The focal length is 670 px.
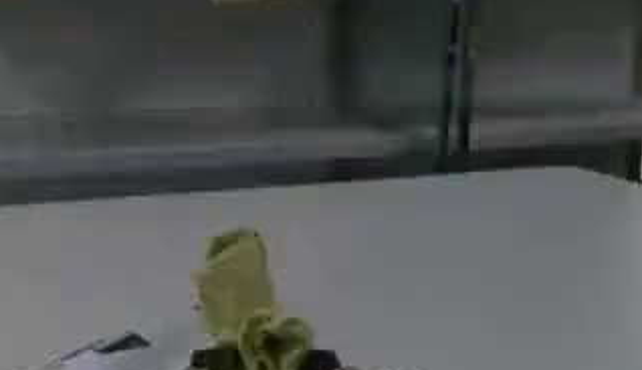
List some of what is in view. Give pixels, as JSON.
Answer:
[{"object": "green T-shirt", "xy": [259, 346]}]

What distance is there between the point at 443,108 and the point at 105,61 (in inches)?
28.87

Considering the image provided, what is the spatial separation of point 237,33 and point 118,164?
0.55 m

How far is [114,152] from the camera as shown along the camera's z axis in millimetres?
1139

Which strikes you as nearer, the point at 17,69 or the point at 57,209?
the point at 57,209

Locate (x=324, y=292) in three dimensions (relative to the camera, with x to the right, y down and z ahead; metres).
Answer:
(0.000, 0.070, 0.441)

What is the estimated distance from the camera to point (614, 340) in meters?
0.40

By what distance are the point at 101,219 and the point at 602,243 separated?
1.379 ft

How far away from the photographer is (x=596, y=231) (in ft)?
1.99

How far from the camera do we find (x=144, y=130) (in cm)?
132.3

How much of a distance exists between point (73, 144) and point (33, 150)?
0.08m

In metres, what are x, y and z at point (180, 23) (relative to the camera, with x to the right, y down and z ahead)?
(-0.324, -0.369, 1.497)

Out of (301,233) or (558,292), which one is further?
(301,233)

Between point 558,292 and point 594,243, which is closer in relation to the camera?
point 558,292

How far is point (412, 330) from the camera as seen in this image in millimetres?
396

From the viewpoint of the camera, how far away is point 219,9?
152.8cm

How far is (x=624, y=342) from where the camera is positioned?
0.40m

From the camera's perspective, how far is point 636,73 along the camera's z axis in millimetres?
2085
